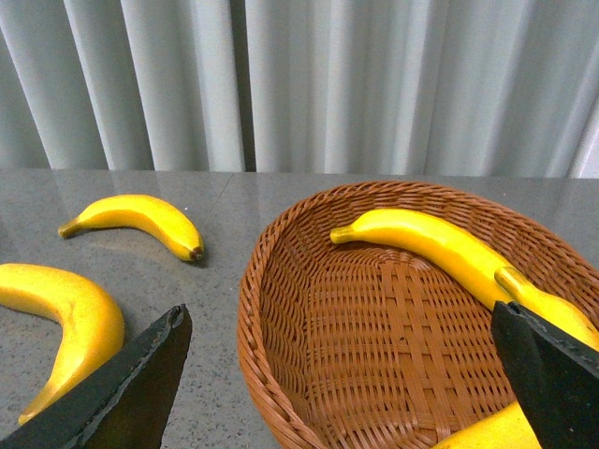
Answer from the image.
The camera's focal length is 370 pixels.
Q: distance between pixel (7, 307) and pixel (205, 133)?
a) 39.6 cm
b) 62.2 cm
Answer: a
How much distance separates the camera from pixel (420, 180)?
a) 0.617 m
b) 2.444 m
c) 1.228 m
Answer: a
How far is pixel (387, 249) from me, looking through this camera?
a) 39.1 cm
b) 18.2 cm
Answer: a
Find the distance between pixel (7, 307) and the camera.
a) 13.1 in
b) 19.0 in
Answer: a
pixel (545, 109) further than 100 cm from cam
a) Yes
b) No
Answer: b
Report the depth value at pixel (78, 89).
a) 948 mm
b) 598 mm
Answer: b
